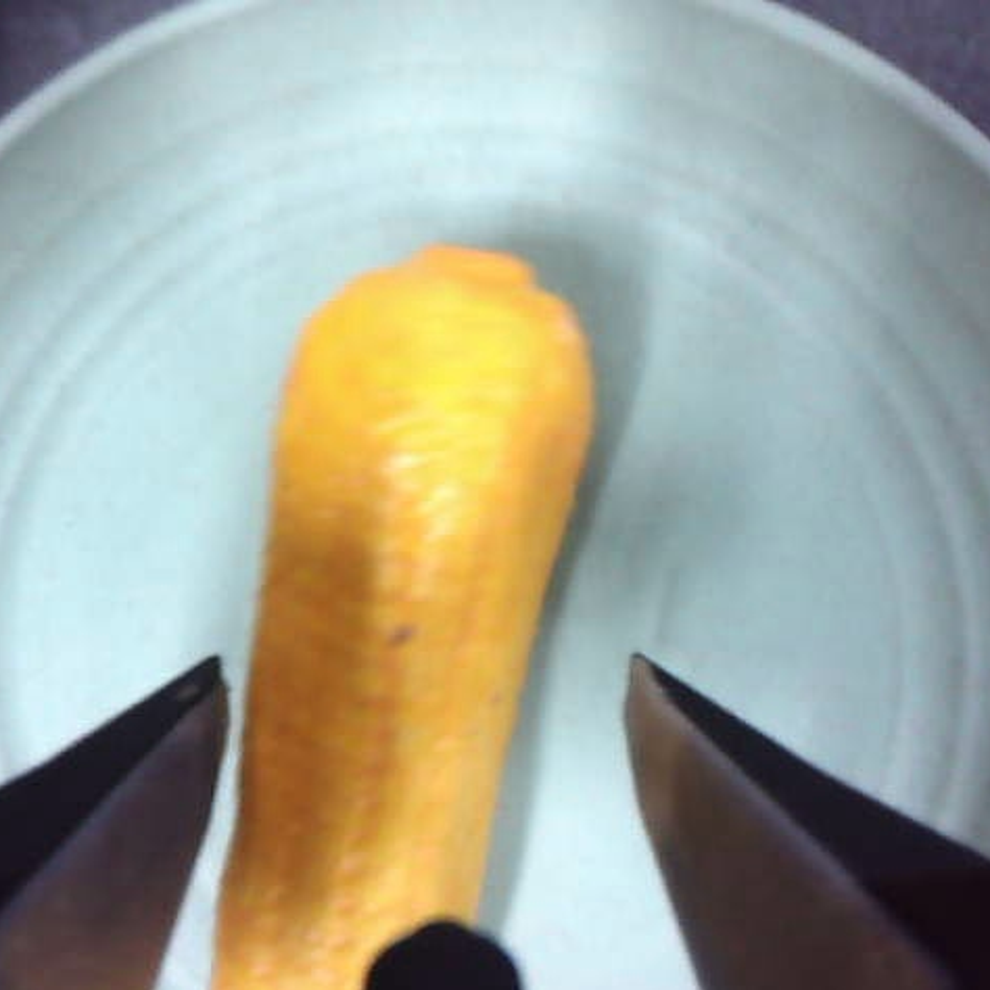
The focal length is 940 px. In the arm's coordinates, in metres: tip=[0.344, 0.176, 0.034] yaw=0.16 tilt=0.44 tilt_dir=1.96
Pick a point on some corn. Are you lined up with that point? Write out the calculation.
Corn: pixel (414, 627)
Where the gripper would land: (427, 680)
Error right in the picture ≈ 0.000 m
Error up in the picture ≈ 0.009 m
Picture right, in the arm's axes = (cos(yaw), sin(yaw)) = (cos(0.16), sin(0.16)) = (0.987, 0.159)
Picture up, in the arm's axes = (-sin(yaw), cos(yaw)) = (-0.159, 0.987)
Move = error right · picture right + error up · picture up = 0.000 · (0.987, 0.159) + 0.009 · (-0.159, 0.987) = (-0.001, 0.009) m
Goal = tip + move = (0.344, 0.176) + (-0.001, 0.009) = (0.343, 0.185) m
Length of the move = √((-0.001)² + 0.009²) = 0.009 m
Lined up (within 0.02 m)? 0.009 < 0.02, so yes
